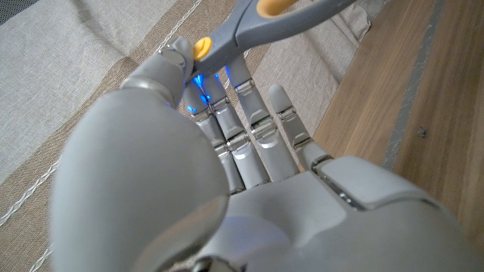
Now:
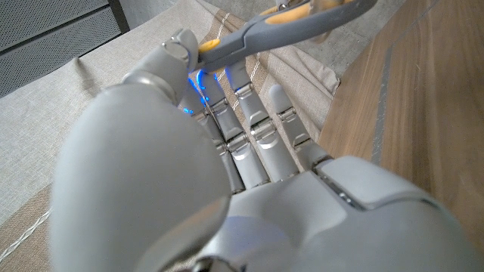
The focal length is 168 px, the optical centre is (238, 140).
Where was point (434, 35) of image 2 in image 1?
out of view
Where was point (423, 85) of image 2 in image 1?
out of view
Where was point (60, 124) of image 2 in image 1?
[62, 62]
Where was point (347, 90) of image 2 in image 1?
[378, 36]
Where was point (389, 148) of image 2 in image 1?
[423, 100]
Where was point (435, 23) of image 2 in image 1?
out of view
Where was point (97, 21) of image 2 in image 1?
out of view
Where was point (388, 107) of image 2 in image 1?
[431, 54]
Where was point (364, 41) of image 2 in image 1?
out of view
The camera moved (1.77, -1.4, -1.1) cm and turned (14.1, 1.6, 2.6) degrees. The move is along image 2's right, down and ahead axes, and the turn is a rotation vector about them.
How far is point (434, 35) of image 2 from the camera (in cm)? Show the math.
In image 1: out of view, so can't triangulate
Depth ~ 30.7 cm
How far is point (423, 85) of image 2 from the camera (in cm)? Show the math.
In image 1: out of view, so can't triangulate
Depth ~ 26.5 cm
